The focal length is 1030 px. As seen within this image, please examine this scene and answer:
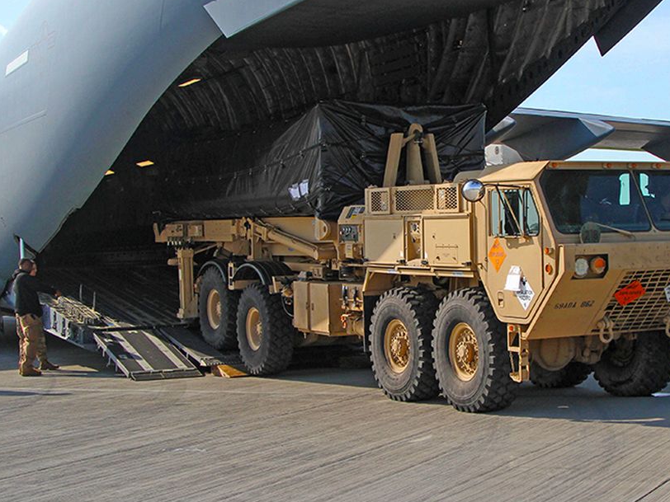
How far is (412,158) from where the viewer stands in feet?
38.1

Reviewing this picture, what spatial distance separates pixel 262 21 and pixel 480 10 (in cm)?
245

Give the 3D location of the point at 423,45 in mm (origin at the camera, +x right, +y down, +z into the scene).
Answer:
(1024, -2377, 11774)

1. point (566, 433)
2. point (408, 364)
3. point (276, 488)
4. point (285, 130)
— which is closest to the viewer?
point (276, 488)

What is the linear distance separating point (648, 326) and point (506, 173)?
5.97ft

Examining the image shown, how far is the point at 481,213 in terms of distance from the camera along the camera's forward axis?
8793 mm

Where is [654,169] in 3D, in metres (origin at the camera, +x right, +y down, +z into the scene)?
(2.81, -0.72, 8.81)

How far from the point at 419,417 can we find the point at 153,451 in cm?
225

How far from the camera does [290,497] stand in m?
6.17

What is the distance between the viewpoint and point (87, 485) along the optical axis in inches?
269

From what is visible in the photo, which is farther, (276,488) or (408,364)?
(408,364)

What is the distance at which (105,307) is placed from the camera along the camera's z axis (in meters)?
14.6

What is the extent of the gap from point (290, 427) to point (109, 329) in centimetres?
547

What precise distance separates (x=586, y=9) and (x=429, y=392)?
4648 millimetres

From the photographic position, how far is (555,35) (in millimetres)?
11428

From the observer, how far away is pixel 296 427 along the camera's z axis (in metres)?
8.61

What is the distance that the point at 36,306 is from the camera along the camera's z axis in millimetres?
13662

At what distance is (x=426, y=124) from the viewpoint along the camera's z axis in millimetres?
11837

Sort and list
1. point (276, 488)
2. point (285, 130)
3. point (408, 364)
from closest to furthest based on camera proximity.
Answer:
point (276, 488)
point (408, 364)
point (285, 130)

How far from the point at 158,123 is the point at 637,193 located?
776 centimetres

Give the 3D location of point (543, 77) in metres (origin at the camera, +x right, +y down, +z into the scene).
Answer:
(2.47, -2.06, 11.95)

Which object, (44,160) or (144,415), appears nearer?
(144,415)

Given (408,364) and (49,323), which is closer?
(408,364)
